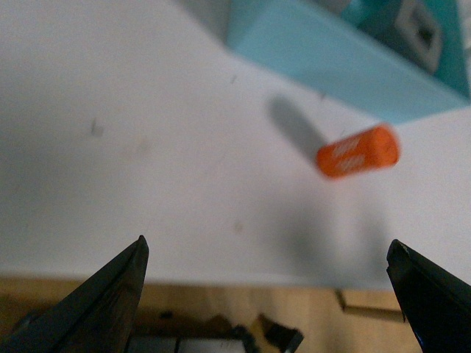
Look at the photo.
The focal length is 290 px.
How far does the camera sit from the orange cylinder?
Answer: ~305 millimeters.
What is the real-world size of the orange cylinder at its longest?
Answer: ~91 millimeters.
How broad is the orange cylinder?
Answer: ~41 millimeters.
